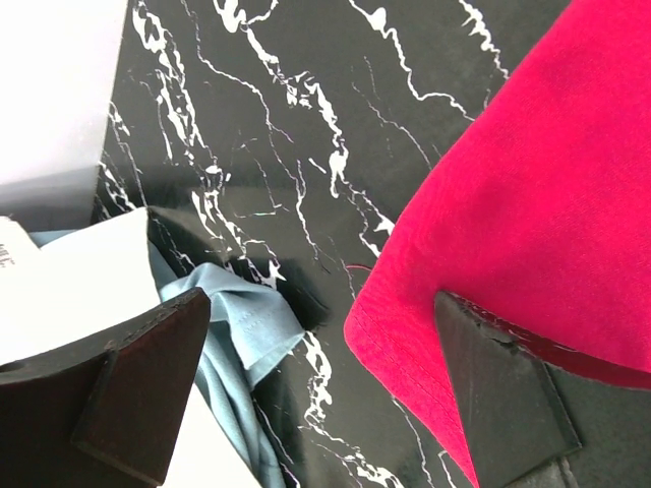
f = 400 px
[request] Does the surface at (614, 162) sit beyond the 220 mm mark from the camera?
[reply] No.
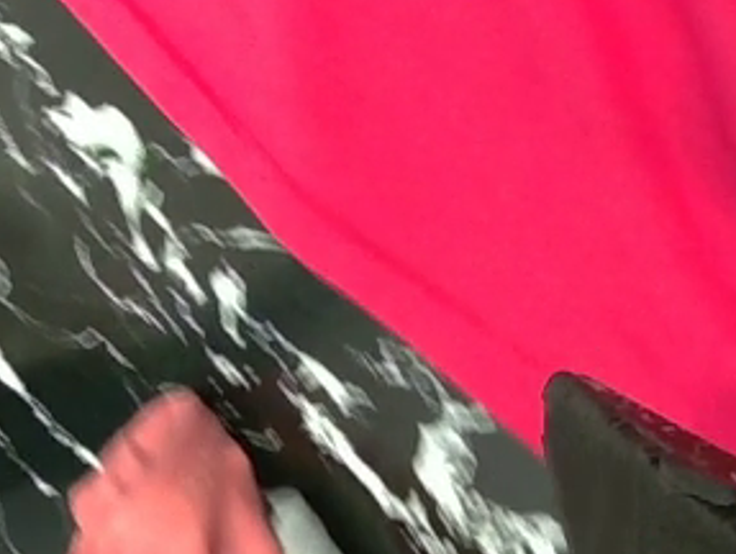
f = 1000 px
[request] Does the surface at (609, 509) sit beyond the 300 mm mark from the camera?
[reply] No.
